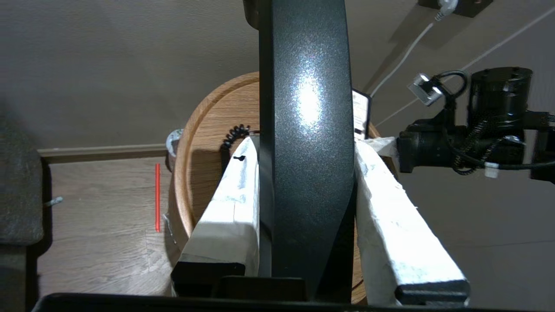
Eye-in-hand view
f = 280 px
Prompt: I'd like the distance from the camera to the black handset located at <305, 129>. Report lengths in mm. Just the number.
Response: 92

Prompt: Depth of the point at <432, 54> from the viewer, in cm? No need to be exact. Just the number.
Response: 72

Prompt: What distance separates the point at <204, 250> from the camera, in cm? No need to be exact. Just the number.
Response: 6

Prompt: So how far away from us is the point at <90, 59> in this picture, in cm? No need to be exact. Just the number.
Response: 50

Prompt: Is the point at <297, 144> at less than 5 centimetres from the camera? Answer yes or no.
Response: no

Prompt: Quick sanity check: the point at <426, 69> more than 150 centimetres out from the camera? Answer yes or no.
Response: no

